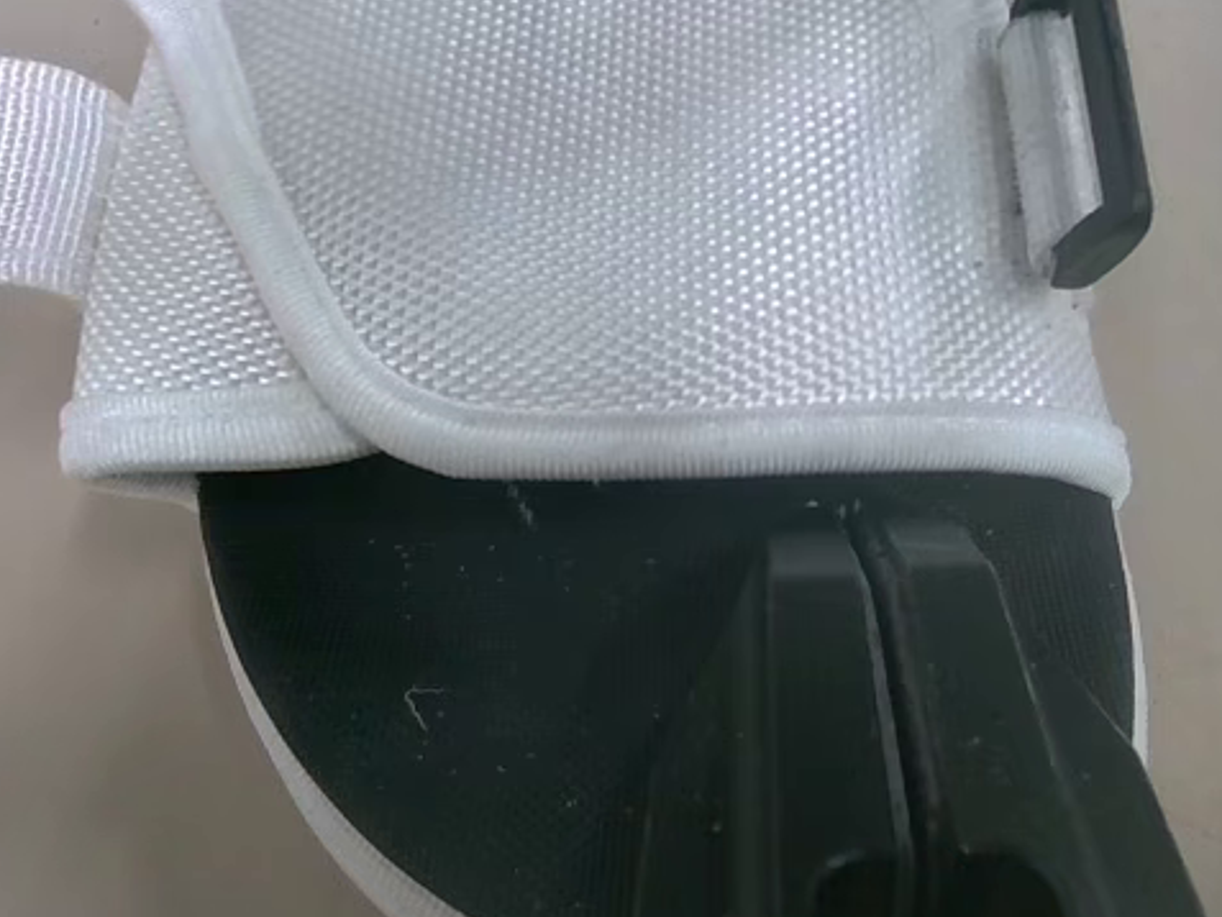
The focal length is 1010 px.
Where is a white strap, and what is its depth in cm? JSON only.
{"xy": [32, 129], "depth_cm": 11.7}
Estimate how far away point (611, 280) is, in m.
0.099
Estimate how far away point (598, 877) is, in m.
0.087
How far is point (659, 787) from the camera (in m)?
0.063
